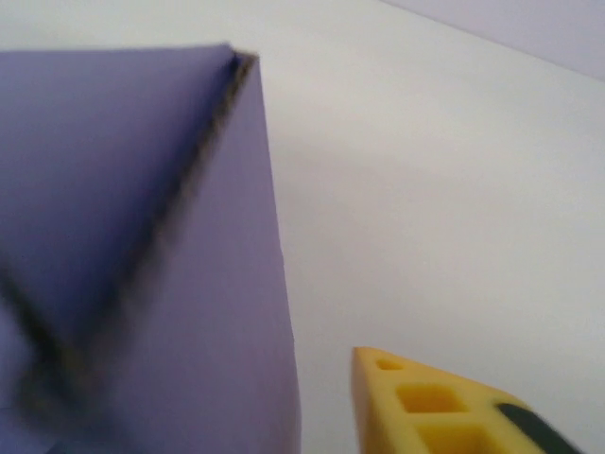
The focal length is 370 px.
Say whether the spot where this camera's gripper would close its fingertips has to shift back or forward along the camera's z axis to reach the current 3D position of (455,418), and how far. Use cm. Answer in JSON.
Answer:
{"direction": "back", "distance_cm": 3.2}

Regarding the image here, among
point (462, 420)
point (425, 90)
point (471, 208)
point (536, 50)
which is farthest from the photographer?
point (536, 50)

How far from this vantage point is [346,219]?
9.92 inches

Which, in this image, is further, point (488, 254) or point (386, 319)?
point (488, 254)

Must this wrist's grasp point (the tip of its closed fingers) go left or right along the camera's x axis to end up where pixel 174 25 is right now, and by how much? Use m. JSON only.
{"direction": "left", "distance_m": 0.111}

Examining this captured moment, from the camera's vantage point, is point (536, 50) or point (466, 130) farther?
point (536, 50)

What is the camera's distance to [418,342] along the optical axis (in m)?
0.222

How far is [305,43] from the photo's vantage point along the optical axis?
330 mm

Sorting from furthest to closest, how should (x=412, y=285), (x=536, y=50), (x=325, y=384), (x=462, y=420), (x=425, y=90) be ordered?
1. (x=536, y=50)
2. (x=425, y=90)
3. (x=412, y=285)
4. (x=325, y=384)
5. (x=462, y=420)

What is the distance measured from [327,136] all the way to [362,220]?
0.245 feet

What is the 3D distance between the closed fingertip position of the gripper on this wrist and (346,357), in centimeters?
12.4

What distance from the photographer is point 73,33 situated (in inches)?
11.11

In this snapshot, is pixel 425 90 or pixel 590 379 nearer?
pixel 590 379

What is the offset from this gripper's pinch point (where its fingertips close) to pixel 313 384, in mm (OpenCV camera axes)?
(4, 50, 105)

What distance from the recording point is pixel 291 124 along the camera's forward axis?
0.926ft

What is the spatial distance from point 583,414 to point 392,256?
0.479 feet

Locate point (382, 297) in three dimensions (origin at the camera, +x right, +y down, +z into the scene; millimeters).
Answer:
(49, 45, 231)

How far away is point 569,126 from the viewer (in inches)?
13.80

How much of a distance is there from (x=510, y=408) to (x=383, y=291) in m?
0.170

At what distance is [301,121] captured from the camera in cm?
28.6

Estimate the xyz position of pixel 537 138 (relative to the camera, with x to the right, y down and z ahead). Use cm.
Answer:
(21.2, -8.0, 33.3)

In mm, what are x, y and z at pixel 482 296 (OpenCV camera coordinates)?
(119, 47, 245)

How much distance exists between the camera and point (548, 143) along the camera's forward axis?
1.092 feet

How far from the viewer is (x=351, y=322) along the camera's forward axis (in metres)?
0.219

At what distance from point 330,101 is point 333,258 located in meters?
0.139

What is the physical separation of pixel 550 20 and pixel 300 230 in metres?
0.347

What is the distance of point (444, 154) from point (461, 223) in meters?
0.064
